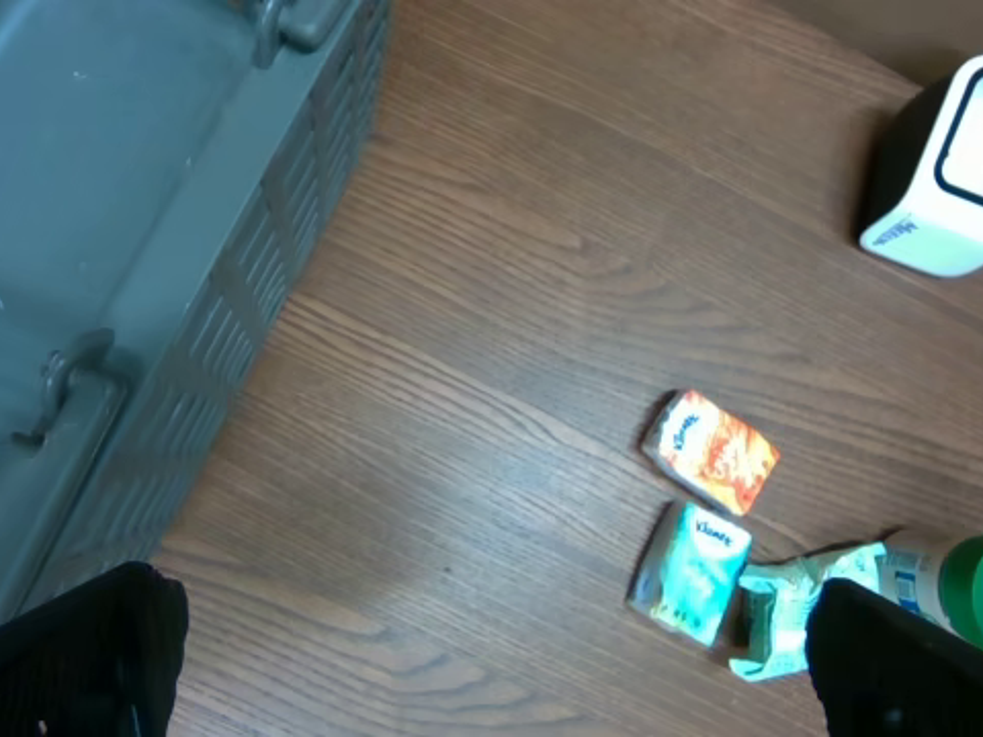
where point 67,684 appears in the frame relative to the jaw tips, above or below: Below.
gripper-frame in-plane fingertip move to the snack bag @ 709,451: 5 inches to the right / 6 inches down.
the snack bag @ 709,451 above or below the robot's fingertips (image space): Above.
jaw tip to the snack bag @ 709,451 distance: 14 inches.
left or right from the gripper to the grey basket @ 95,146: Left.
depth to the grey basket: 16 inches.
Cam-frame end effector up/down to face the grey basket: Up.
